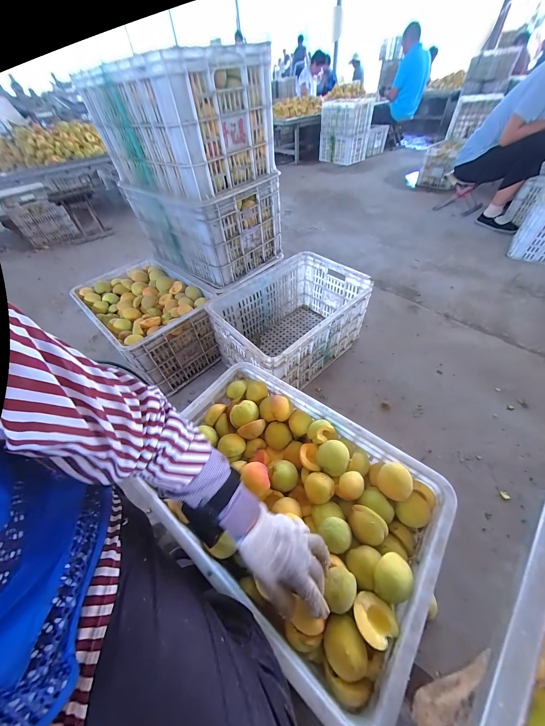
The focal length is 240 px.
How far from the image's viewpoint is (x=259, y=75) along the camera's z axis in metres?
0.668

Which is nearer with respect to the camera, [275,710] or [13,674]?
[13,674]

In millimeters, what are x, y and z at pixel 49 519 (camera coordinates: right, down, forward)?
(-245, 173, 268)

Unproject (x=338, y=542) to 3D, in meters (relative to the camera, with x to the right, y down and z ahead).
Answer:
(0.108, 0.294, 0.398)

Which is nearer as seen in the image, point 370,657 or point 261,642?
point 261,642

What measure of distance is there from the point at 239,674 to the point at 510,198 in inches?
104.53

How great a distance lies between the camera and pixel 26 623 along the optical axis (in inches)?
8.56

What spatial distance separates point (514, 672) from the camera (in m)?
0.189

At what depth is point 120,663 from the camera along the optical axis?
22.8cm

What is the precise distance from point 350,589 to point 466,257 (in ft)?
6.104

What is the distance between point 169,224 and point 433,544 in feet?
3.815

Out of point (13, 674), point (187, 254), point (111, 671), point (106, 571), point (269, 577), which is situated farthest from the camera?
point (187, 254)

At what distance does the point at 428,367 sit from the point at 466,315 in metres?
0.467

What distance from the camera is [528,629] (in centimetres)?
20.2

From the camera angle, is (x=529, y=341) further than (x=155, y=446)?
Yes

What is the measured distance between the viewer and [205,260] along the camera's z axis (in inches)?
34.35

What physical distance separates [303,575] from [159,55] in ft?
3.430

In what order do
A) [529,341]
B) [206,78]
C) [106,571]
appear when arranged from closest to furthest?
[106,571] < [206,78] < [529,341]

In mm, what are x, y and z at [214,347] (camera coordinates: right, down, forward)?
(-240, -61, 1008)

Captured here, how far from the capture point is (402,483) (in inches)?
17.16

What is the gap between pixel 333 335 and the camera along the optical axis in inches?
34.44

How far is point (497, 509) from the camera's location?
0.636 meters

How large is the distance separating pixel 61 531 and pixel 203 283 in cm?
83.1
